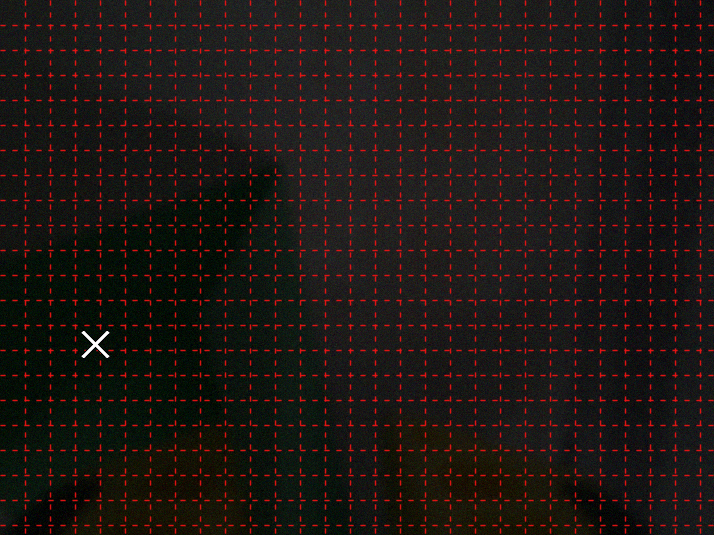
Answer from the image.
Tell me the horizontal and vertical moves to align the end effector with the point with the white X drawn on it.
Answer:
You'd go 5.3cm to the left and 0.9cm up.
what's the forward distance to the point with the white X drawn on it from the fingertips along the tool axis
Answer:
Something like 1.8cm.
